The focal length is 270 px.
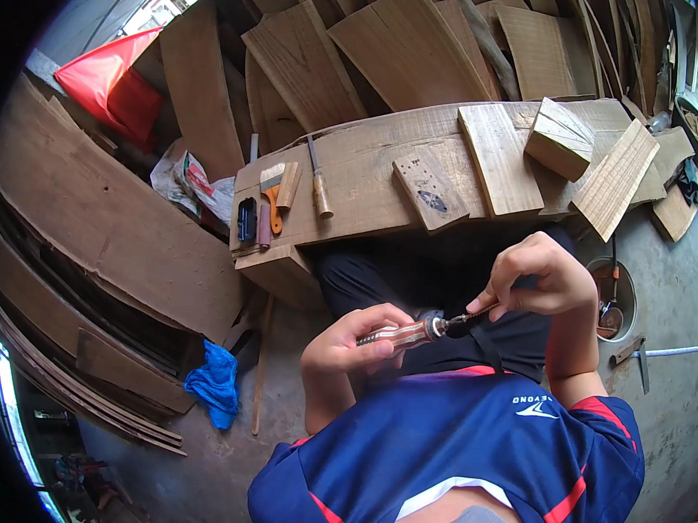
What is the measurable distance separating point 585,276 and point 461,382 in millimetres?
181

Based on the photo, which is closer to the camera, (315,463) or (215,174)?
(315,463)

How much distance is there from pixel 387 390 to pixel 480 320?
12.55 inches

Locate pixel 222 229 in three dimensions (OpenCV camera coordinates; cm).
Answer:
(-50.1, -12.5, 97.0)

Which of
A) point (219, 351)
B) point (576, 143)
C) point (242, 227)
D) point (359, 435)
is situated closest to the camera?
point (359, 435)

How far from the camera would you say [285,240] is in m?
0.619

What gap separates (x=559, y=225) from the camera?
20.70 inches

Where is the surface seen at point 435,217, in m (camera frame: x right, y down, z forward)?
(0.162, -0.085, 0.484)

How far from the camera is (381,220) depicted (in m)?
0.554

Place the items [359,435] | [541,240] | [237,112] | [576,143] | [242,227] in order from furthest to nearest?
[237,112] > [242,227] > [576,143] > [359,435] > [541,240]

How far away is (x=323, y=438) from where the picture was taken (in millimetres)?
240

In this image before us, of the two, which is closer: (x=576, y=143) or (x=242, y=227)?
(x=576, y=143)

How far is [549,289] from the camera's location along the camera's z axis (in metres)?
0.185

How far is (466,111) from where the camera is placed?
500 mm

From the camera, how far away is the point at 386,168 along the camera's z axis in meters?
0.570

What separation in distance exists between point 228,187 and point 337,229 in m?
0.529

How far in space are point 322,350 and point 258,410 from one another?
2.693ft

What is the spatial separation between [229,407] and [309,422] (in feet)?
2.235

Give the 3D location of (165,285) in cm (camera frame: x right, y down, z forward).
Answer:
(-63.5, 7.6, 75.9)

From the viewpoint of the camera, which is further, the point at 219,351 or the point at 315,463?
the point at 219,351

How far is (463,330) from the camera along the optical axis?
1.757 feet

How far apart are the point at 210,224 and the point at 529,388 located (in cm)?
108.5

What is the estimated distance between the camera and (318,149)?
0.637 m
